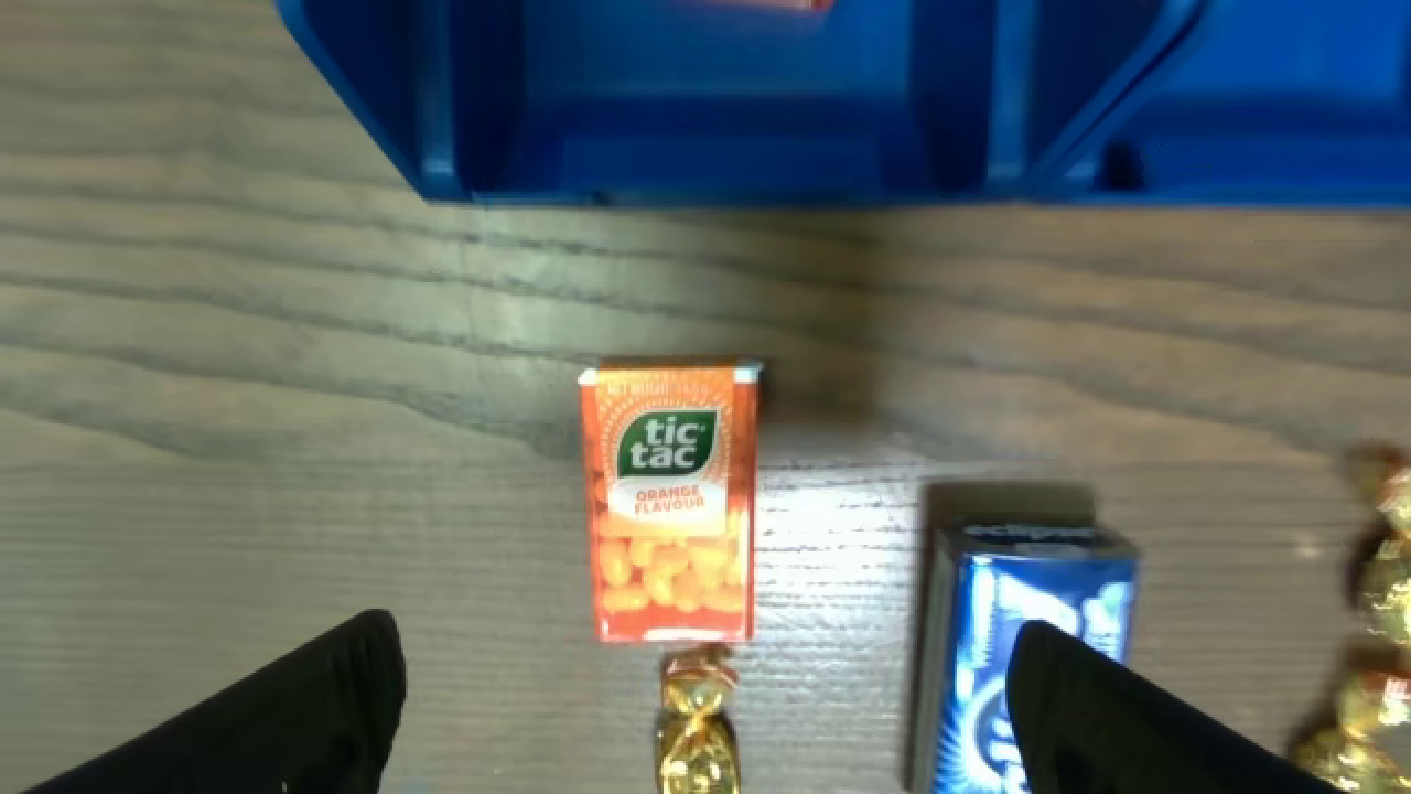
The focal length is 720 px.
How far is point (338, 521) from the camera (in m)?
0.172
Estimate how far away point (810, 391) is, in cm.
16.4
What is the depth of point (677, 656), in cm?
17.6
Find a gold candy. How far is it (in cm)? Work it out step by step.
Pixel: (699, 739)
Edge pixels: (658, 719), (730, 719)
Apparent size = 730 - 658 = 72 px
Physical size ≈ 1.8 cm
Distance = focal length * physical size / apparent size = 720 * 1.8 / 72 = 18.0 cm
